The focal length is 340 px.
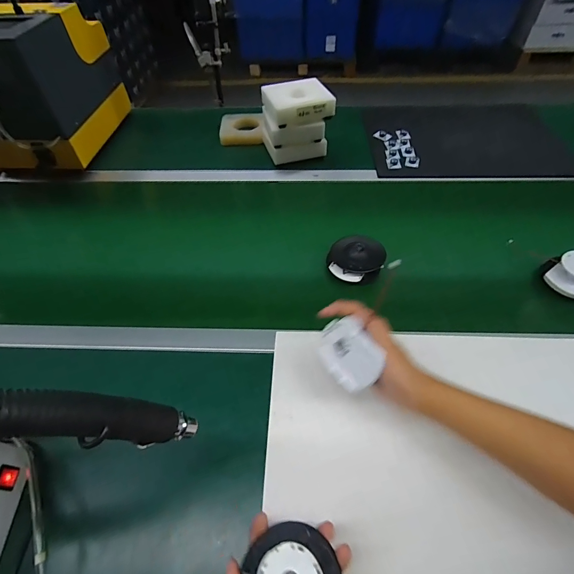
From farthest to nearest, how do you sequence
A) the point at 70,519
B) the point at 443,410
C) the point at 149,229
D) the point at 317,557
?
the point at 149,229 → the point at 70,519 → the point at 443,410 → the point at 317,557

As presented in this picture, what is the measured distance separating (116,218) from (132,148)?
0.264 meters

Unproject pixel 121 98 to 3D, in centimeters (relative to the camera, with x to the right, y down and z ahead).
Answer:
(-46.6, -53.3, 96.5)

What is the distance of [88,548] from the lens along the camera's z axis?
40.7cm

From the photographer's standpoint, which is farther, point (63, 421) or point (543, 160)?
point (543, 160)

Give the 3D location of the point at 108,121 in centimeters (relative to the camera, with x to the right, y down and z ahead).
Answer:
(-47.6, -44.0, 90.8)

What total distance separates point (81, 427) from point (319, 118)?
2.438ft

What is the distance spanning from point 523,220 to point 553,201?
0.081 metres

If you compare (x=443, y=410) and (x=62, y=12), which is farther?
(x=62, y=12)

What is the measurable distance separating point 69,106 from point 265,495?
873 mm

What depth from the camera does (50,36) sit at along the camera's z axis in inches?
27.93

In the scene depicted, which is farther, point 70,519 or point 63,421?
point 70,519

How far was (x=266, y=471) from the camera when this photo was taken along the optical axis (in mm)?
430

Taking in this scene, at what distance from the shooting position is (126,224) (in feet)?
3.662

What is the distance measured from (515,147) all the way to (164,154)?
902mm

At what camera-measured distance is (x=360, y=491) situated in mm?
463

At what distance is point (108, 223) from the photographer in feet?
3.554

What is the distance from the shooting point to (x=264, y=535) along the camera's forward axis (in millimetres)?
344

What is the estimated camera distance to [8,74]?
2.194ft

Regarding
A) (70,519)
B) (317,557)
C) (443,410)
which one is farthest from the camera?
(70,519)

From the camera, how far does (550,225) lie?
959 millimetres

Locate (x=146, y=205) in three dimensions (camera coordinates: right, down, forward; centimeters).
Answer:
(-45.4, -26.3, 110.3)

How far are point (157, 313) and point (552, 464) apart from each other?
1197 mm
